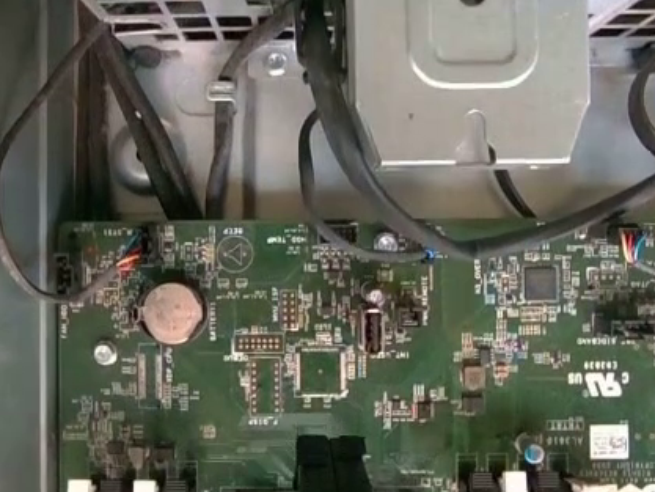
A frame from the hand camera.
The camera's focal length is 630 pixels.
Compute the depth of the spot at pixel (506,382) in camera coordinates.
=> approx. 21.3 cm
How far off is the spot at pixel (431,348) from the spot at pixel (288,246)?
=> approx. 5.9 cm
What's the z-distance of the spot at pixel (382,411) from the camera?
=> approx. 21.1 cm
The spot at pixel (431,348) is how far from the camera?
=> approx. 21.2 cm
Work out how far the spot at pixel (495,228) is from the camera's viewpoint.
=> approx. 21.1 cm
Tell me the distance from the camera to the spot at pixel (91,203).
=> approx. 21.8 cm
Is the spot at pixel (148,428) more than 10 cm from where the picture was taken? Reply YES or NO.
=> YES
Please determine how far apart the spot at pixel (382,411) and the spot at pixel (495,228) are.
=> approx. 7.1 cm
